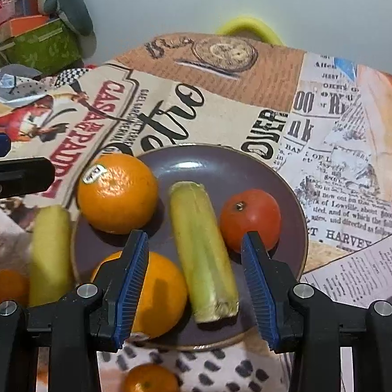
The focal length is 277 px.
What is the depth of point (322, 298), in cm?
7.0
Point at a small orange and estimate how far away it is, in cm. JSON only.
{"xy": [5, 285], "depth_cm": 16.6}
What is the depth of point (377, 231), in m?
0.216
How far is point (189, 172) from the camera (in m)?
0.267
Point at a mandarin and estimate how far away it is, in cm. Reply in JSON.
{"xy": [152, 387], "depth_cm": 12.4}
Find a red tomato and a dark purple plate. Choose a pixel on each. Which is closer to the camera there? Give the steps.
Red tomato: at (251, 219), depth ≈ 18.6 cm
Dark purple plate: at (258, 175), depth ≈ 24.8 cm
Compare the depths: 18.6 < 24.8
Answer: red tomato
